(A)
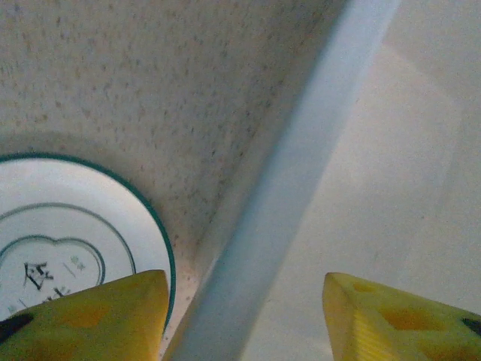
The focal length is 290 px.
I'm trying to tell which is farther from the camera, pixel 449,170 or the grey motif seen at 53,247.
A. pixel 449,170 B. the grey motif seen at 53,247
A
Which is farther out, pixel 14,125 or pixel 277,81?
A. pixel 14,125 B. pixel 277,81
B
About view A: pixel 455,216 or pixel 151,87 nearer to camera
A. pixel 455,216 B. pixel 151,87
B
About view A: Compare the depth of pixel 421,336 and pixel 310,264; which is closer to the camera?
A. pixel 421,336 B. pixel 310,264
A
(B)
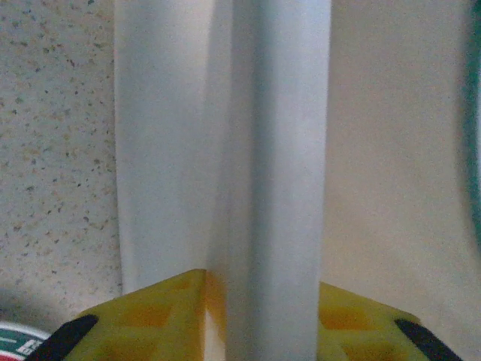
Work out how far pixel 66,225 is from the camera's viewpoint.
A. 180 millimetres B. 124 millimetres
A
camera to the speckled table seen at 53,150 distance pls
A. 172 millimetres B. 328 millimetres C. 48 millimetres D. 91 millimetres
A
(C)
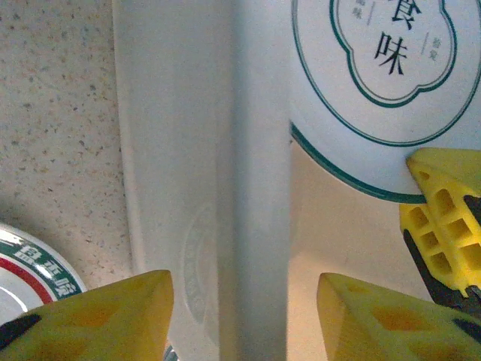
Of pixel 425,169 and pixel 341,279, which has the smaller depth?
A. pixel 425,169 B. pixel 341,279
B
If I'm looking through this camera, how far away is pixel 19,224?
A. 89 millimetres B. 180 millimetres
B
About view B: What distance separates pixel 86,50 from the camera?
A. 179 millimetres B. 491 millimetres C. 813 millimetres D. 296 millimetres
A
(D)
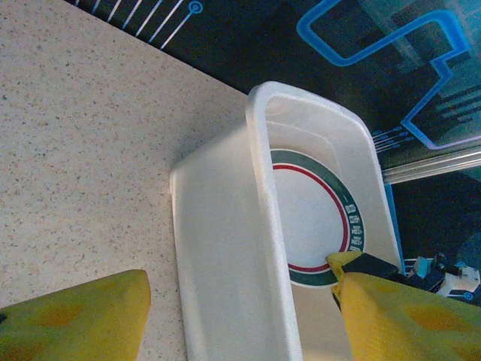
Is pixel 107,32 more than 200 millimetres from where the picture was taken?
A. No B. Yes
B
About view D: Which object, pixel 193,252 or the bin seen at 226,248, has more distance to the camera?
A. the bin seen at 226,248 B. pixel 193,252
B
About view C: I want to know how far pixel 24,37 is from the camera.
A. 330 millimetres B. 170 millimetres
B
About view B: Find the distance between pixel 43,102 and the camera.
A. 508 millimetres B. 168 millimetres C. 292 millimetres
B
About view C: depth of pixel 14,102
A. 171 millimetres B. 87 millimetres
A
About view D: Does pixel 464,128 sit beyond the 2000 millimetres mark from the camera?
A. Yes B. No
B
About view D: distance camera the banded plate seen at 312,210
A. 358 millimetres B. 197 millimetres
A
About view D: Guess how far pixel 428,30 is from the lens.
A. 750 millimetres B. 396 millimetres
B
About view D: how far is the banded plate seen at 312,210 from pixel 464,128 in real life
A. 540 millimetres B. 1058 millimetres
A
